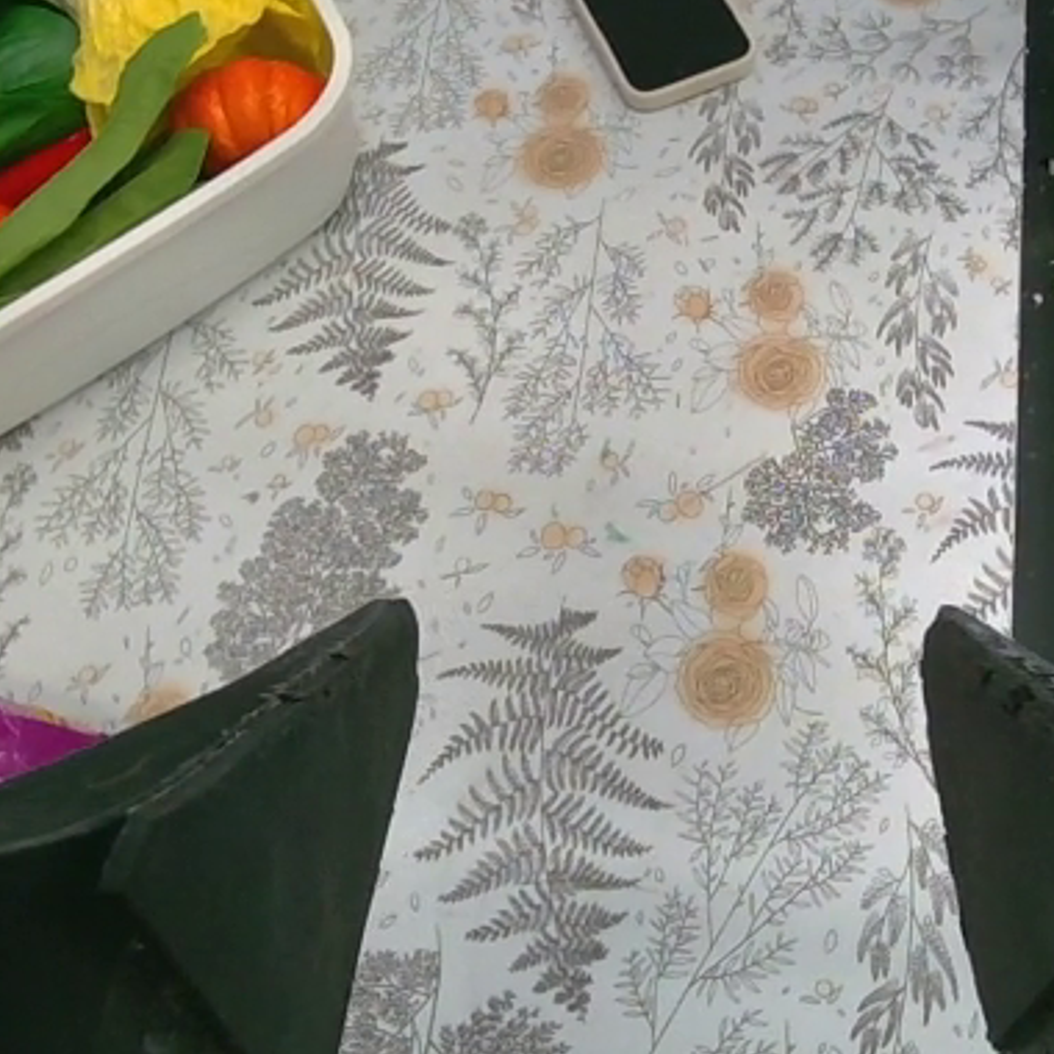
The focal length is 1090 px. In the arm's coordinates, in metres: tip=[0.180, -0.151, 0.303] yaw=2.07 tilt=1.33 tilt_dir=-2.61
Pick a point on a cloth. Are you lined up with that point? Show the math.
Cloth: at (672, 888)
Going straight down, the gripper lands at: (746, 883)
Offset right in the image ≈ -0.028 m
Offset up in the image ≈ -0.002 m
Image right, in the arm's axes = (cos(yaw), sin(yaw)) = (cos(2.07), sin(2.07)) = (-0.479, 0.878)
Image up, in the arm's axes = (-sin(yaw), cos(yaw)) = (-0.878, -0.479)
Move = offset right × image right + offset up × image up = -0.028 × (-0.479, 0.878) + (-0.002) × (-0.878, -0.479) = (0.015, -0.024) m
Target = tip + move = (0.180, -0.151) + (0.015, -0.024) = (0.195, -0.175) m
Length of the move = √(0.015² + (-0.024)²) = 0.028 m
Lined up (within 0.02 m)? 0.028 ≥ 0.02, so no
